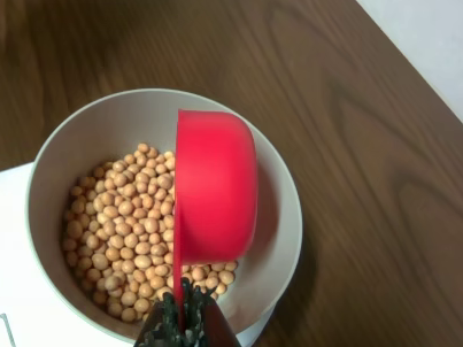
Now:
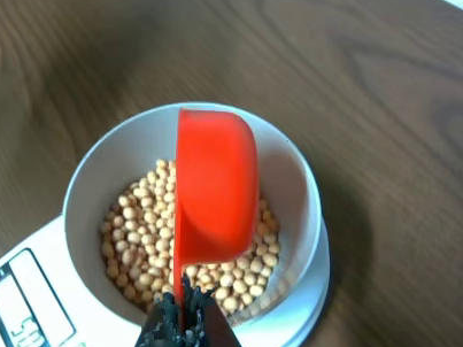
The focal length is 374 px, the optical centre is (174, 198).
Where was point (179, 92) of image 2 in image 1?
[170, 77]
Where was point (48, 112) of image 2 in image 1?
[23, 48]
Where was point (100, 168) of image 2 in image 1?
[82, 132]
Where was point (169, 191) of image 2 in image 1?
[145, 179]
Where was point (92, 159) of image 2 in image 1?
[77, 120]
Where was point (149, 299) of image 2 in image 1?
[98, 288]
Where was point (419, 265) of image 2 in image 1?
[348, 314]
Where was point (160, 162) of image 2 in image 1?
[141, 146]
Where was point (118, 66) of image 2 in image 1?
[114, 27]
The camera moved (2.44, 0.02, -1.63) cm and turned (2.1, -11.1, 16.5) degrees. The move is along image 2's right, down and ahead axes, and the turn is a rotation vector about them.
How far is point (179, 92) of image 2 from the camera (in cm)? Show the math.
In image 1: (170, 77)
Lens distortion: small
Without the rotation = (170, 77) rotated by (-2.1, 11.1, -16.5) degrees = (209, 87)
Disparity in x = 209 − 179 = 30 px
Pixels from centre = 209 − 174 = 35 px
Depth = (focal length × move right − pixels from centre × move ahead) / disparity = (374 × 2.44 − 35 × (-1.63)) / 30 = (912.56 − (-57.05)) / 30 = 969.61 / 30 = 32.3 cm
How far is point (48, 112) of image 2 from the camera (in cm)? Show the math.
In image 1: (23, 48)
Lens distortion: small
Without the rotation = (23, 48) rotated by (-2.1, 11.1, -16.5) degrees = (71, 108)
Disparity in x = 71 − 48 = 23 px
Pixels from centre = 71 − 174 = -103 px
Depth = (focal length × move right − pixels from centre × move ahead) / disparity = (374 × 2.44 − (-103) × (-1.63)) / 23 = (912.56 − 167.89) / 23 = 744.67 / 23 = 32.4 cm
